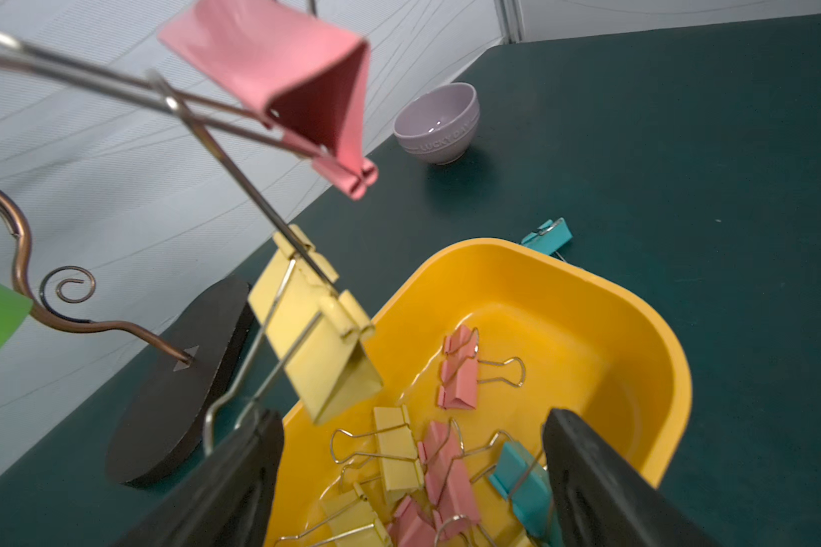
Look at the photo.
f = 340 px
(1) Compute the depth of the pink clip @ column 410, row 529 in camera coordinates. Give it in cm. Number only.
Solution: 18.2
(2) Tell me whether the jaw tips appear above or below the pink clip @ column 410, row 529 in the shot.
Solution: above
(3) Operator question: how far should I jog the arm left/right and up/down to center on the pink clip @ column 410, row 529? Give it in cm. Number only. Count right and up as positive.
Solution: (-0.2, -12.6)
